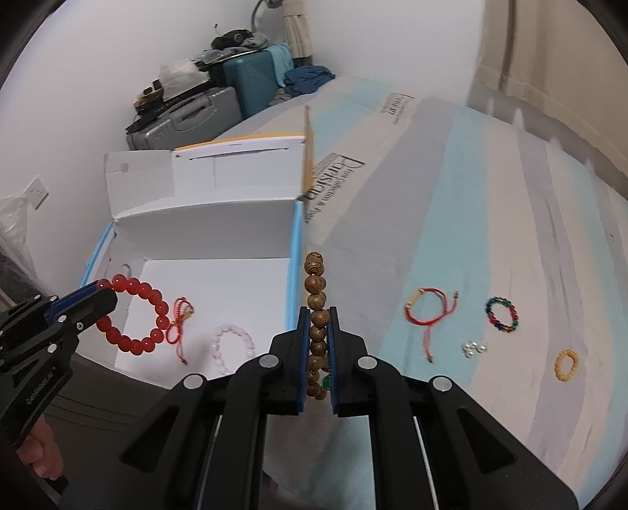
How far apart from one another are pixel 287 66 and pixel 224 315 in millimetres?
1166

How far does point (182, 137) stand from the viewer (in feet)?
2.244

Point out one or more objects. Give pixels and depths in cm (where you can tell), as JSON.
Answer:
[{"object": "wooden bead bracelet", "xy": [317, 302]}, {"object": "bed", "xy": [471, 196], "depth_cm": 48.0}]

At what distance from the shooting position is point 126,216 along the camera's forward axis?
300 millimetres

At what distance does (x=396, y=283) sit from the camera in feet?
1.147

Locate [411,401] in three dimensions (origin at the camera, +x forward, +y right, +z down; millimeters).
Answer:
(65, 30, 48)

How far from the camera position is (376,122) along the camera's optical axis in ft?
2.384

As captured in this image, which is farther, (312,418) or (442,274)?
(442,274)

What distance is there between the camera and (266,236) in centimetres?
34.7

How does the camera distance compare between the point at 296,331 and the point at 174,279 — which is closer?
the point at 296,331

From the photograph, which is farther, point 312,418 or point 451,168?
point 451,168

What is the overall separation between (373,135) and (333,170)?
24.6 cm

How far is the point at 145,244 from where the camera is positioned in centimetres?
35.8

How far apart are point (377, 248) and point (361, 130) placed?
0.485m

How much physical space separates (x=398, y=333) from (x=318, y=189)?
0.334m

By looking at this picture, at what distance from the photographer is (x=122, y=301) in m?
0.318

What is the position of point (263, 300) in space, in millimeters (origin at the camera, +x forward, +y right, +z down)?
(343, -85, 66)

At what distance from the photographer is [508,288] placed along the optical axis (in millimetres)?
328
